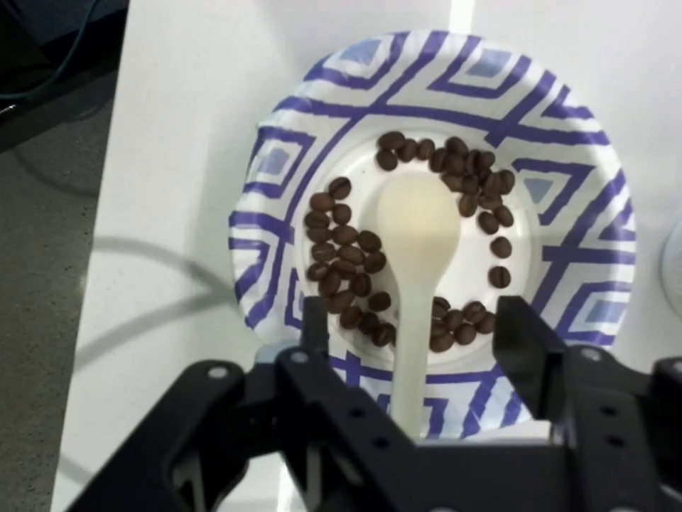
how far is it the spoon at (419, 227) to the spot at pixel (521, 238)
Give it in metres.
0.055 meters
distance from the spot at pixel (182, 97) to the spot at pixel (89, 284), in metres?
0.083 meters
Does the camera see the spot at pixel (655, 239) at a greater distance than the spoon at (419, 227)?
Yes
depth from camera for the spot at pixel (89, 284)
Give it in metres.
0.199 meters
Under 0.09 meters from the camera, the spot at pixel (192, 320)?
No
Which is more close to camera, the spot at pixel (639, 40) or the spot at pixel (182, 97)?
The spot at pixel (182, 97)
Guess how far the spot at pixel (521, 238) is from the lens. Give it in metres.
0.231 meters
